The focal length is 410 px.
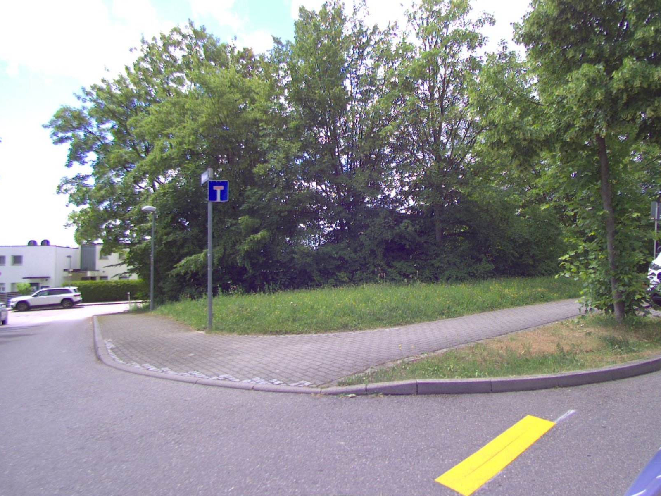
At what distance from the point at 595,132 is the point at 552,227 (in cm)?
1256

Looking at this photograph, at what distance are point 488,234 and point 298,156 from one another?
359 inches

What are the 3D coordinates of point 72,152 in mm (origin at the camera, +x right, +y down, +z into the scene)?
(-13078, -4686, 21292)

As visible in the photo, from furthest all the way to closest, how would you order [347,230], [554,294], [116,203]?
[116,203]
[347,230]
[554,294]

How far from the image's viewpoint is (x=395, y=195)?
75.1ft

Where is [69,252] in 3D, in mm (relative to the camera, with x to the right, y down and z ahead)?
(-27816, 433, 44833)

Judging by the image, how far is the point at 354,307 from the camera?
8.62 metres

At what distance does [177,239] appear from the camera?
17086mm

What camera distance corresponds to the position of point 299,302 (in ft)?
30.1

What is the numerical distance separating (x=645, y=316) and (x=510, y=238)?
1007cm

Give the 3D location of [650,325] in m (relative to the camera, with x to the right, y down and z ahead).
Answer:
(5.21, 1.21, 6.53)

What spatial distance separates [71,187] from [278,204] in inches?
505

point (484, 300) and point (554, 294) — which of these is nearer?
point (484, 300)

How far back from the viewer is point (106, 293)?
3836 centimetres

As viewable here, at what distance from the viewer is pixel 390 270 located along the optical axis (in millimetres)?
16431

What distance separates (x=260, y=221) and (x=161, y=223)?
13.6ft

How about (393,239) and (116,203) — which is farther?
(116,203)

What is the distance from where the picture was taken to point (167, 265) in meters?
19.3

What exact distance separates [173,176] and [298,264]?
641cm

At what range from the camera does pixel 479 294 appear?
10.0 metres

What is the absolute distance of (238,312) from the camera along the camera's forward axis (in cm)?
865

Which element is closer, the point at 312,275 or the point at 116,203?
the point at 312,275

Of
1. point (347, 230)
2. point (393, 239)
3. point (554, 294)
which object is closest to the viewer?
point (554, 294)
